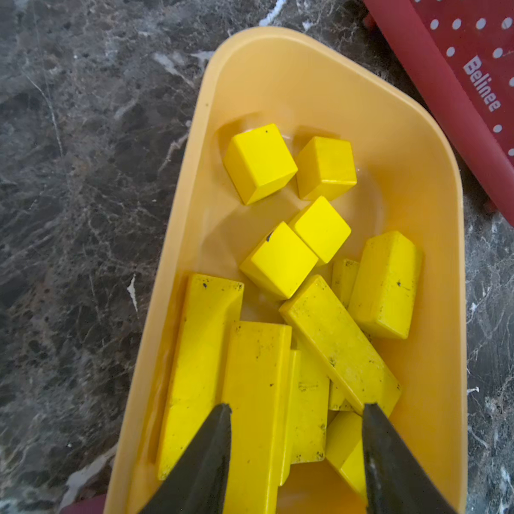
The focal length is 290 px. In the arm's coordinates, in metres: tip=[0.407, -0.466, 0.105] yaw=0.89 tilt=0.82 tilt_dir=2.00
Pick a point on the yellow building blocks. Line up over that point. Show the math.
Yellow building blocks: at (281, 261)
Where the gripper would land: (247, 389)
Error right in the picture ≈ 0.014 m
Error up in the picture ≈ 0.062 m
Picture right, in the arm's axes = (cos(yaw), sin(yaw)) = (cos(0.89), sin(0.89)) = (0.629, 0.777)
Picture up, in the arm's axes = (-sin(yaw), cos(yaw)) = (-0.777, 0.629)
Move = error right * picture right + error up * picture up = 0.014 * (0.629, 0.777) + 0.062 * (-0.777, 0.629) = (-0.039, 0.050) m
Goal = tip + move = (0.407, -0.466) + (-0.039, 0.050) = (0.368, -0.416) m
Length of the move = sqrt((-0.039)^2 + 0.050^2) = 0.063 m
Lined up already (within 0.02 m)? 0.063 >= 0.02, so no
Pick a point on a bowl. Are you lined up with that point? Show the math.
Bowl: at (429, 151)
Where the gripper would land: (247, 389)
Error right in the picture ≈ 0.110 m
Error up in the picture ≈ 0.136 m
Picture right, in the arm's axes = (cos(yaw), sin(yaw)) = (cos(0.89), sin(0.89)) = (0.629, 0.777)
Picture up, in the arm's axes = (-sin(yaw), cos(yaw)) = (-0.777, 0.629)
Move = error right * picture right + error up * picture up = 0.110 * (0.629, 0.777) + 0.136 * (-0.777, 0.629) = (-0.036, 0.171) m
Goal = tip + move = (0.407, -0.466) + (-0.036, 0.171) = (0.371, -0.295) m
Length of the move = sqrt((-0.036)^2 + 0.171^2) = 0.175 m
Lined up (within 0.02 m)? 0.175 >= 0.02, so no
